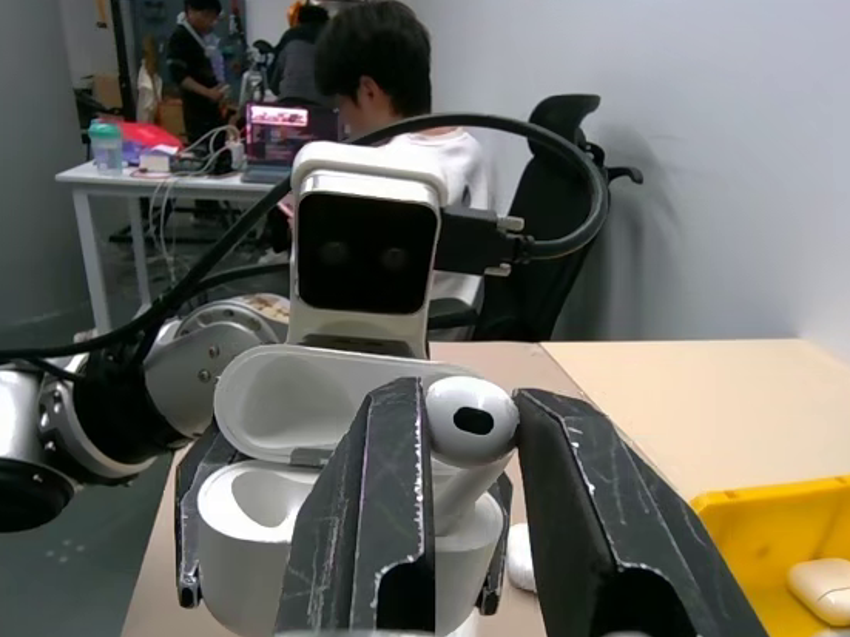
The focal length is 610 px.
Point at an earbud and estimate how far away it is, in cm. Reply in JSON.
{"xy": [471, 412], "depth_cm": 9.8}
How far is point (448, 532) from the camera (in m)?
0.116
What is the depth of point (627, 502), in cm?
6.6
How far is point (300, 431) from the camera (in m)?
0.141
